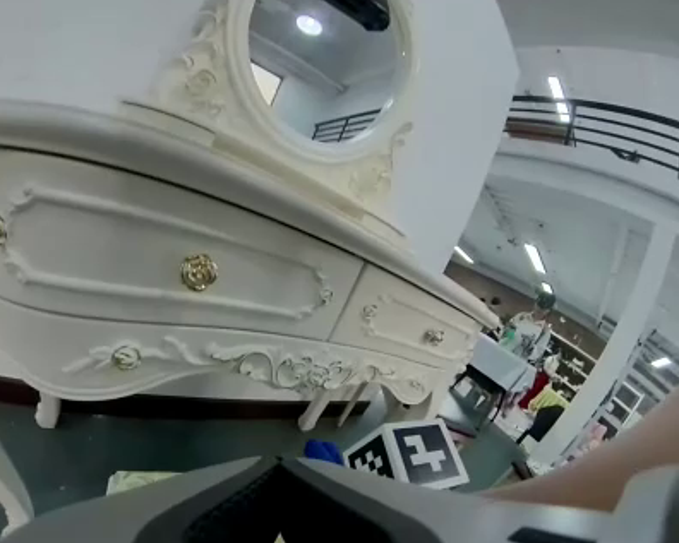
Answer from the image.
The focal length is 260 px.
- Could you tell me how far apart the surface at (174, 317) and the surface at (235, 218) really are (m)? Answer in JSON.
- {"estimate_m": 0.107}
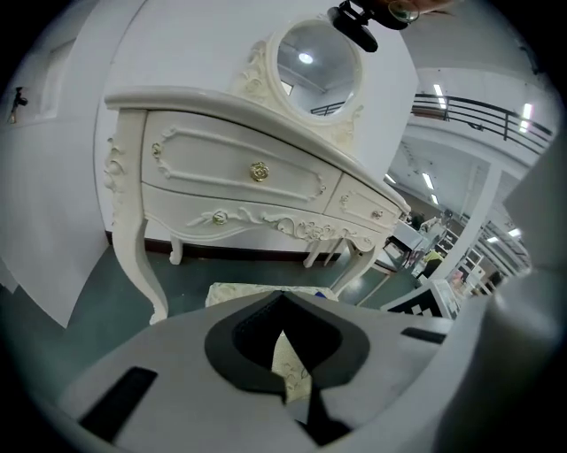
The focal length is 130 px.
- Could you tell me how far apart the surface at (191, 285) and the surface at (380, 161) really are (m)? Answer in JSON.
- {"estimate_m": 1.479}
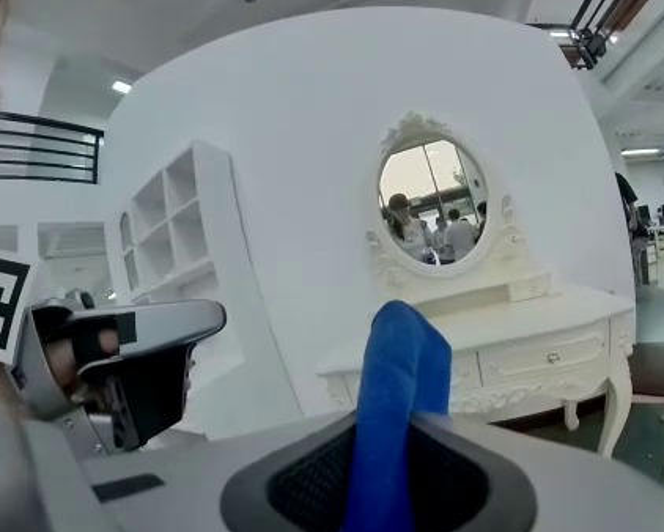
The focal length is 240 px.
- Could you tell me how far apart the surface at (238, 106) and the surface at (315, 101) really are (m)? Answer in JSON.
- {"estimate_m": 0.542}
